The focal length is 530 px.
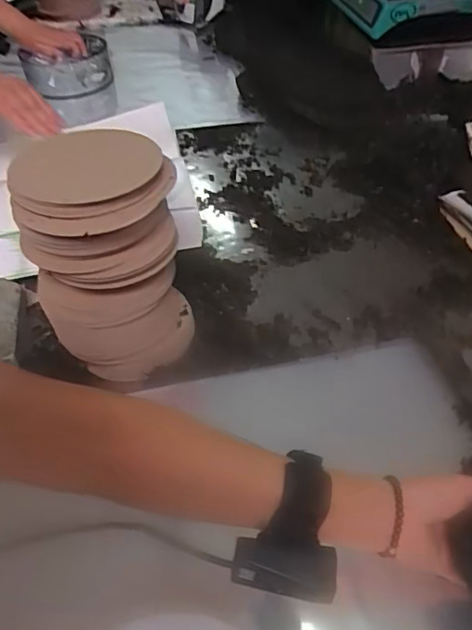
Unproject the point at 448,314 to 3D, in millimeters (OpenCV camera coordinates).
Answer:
(271, 0, 659)

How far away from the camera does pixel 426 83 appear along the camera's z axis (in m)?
1.099

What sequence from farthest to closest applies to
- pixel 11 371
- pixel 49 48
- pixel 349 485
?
pixel 49 48 → pixel 349 485 → pixel 11 371

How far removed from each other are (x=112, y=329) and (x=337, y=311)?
0.931ft

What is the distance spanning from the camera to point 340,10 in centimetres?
112.3

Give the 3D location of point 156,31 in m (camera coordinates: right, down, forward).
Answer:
(-0.186, -0.668, 1.311)

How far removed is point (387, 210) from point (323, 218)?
97 millimetres

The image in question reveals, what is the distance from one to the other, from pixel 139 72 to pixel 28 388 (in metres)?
1.136

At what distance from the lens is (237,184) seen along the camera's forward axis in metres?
0.880

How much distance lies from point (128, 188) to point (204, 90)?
2.739 feet

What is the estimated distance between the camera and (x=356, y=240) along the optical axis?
770mm

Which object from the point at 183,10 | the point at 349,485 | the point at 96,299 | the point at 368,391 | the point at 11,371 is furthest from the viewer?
the point at 183,10

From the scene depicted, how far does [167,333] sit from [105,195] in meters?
0.185

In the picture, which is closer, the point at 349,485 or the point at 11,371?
the point at 11,371

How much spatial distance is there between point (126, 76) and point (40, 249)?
3.014 feet

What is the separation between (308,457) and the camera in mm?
380

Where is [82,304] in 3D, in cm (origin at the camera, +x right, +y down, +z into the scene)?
(-15.4, -1.0, 53.9)

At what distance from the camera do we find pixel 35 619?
17.26 inches

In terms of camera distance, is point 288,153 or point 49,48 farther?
point 49,48

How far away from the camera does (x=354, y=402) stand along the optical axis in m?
0.591

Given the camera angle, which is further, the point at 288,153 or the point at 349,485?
the point at 288,153

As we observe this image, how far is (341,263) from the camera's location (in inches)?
28.92

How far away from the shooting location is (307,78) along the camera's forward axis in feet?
4.245
